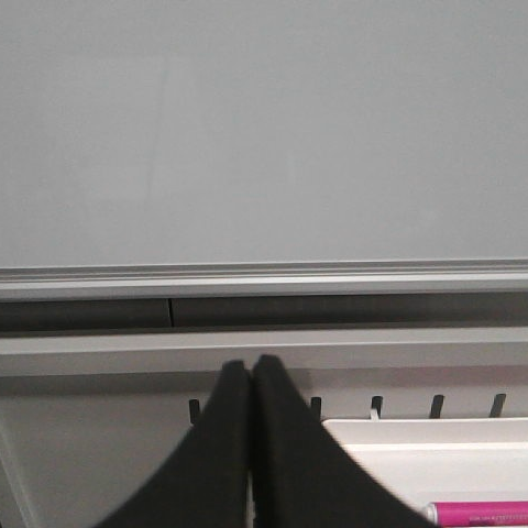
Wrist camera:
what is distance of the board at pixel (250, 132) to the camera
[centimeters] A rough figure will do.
26

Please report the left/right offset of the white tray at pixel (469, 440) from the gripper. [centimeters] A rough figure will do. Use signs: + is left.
-15

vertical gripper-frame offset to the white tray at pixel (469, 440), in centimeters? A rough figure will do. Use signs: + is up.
-18

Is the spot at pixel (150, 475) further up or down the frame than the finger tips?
down

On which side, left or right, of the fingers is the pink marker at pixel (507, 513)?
right

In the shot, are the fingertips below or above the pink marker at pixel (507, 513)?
above

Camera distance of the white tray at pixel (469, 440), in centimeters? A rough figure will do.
37

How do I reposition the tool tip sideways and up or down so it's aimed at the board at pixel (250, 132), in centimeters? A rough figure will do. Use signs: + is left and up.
(0, 3)

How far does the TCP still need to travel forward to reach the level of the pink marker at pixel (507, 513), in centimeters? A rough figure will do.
15

